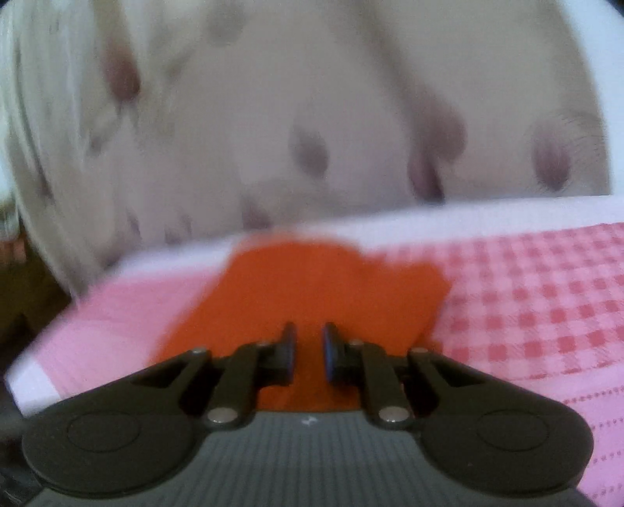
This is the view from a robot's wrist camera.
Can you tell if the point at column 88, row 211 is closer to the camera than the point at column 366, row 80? No
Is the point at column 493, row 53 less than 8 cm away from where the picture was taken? No
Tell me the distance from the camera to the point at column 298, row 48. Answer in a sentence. It's about 26.9 cm away.
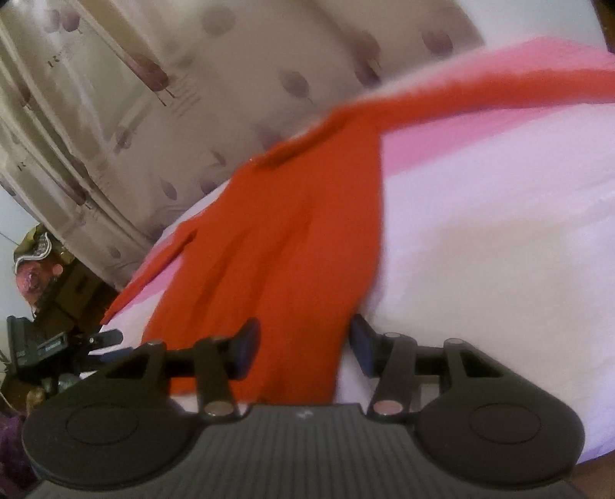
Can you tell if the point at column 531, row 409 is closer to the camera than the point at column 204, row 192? Yes
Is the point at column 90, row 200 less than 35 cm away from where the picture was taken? No
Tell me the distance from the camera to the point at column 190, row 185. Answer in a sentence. It's about 73.6 cm away.
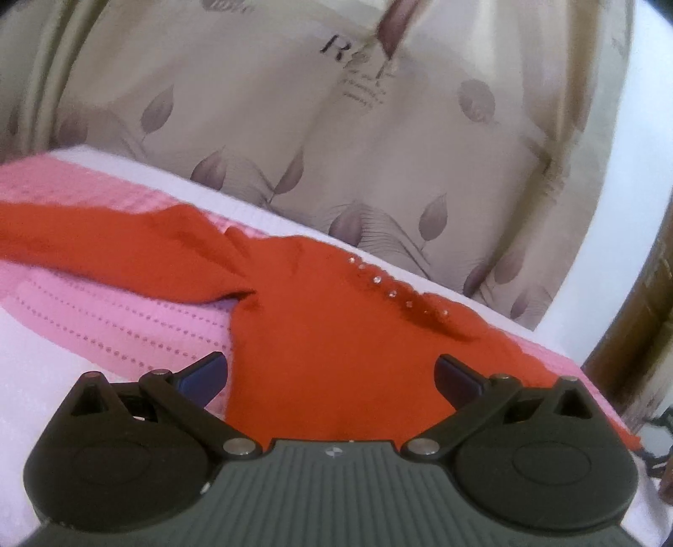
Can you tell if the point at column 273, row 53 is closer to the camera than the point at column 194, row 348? No
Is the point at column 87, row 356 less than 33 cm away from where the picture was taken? Yes
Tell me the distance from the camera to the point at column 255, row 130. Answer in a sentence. It's about 44.0 cm away.
